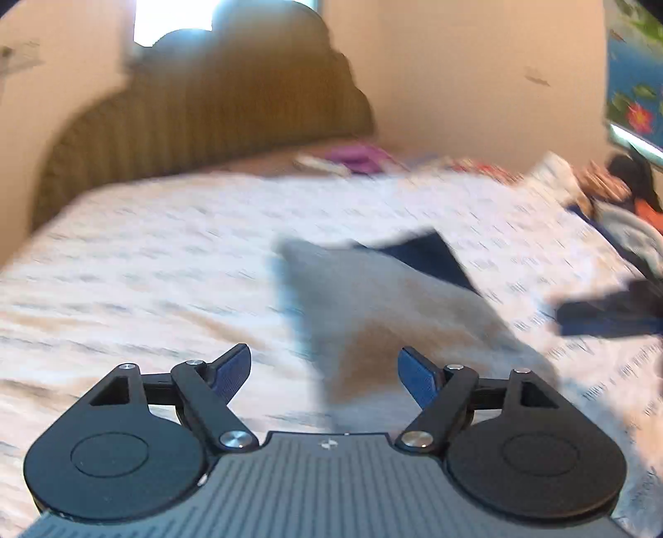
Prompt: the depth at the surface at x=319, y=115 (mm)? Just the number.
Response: 1495

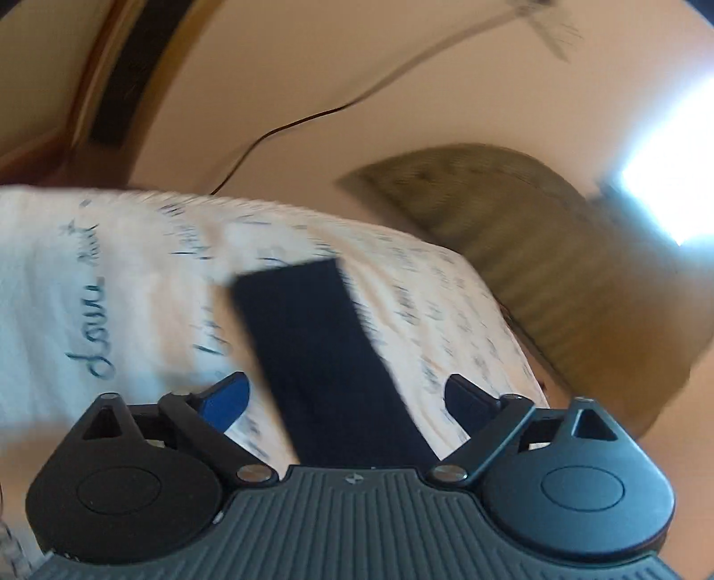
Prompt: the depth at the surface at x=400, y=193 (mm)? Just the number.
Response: 628

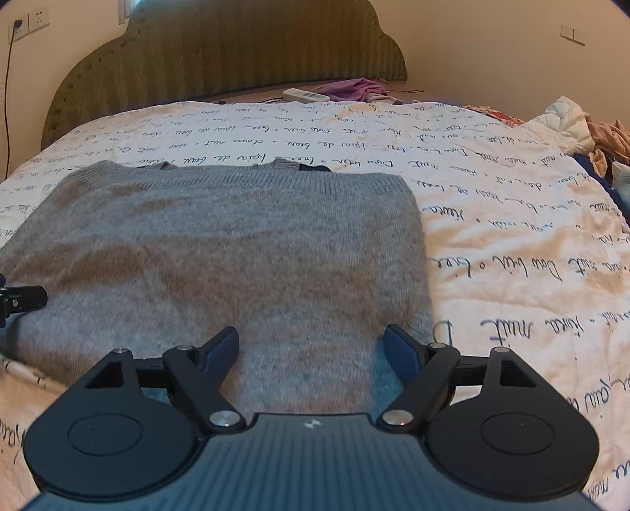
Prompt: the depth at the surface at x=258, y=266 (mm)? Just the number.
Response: 180

